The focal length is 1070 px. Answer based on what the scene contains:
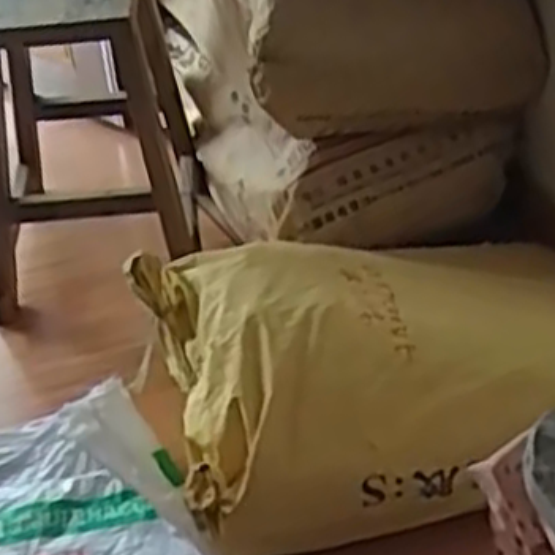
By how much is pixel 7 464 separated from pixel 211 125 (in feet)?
2.384

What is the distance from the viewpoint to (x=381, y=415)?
50.75 inches

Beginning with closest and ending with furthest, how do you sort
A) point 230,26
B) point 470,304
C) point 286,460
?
point 286,460
point 470,304
point 230,26

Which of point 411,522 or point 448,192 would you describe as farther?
point 448,192

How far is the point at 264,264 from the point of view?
1434 millimetres

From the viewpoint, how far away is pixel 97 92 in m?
2.158

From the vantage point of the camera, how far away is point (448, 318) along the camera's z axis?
136.2cm

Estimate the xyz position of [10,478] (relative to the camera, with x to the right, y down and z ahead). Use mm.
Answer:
(-362, 270, 1484)

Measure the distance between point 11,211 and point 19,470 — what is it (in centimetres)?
44.0

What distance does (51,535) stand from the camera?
140.8cm

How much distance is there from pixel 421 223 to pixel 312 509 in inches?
23.43

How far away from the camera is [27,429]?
61.23 inches

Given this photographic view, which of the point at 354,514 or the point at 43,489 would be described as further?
the point at 43,489

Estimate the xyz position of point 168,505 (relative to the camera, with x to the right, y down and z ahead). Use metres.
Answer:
(-0.128, 0.265, 1.288)

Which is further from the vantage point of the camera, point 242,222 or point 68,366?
point 242,222

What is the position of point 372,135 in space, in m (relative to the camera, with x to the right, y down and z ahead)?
(0.147, -0.221, 1.649)

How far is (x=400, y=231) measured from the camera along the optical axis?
1.711 meters

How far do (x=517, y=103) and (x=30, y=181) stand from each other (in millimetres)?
922

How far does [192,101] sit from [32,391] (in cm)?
65.5

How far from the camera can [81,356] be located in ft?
5.491

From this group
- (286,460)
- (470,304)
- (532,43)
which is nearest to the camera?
(286,460)

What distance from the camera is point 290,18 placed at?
1487mm

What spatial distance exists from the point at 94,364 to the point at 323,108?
1.721ft
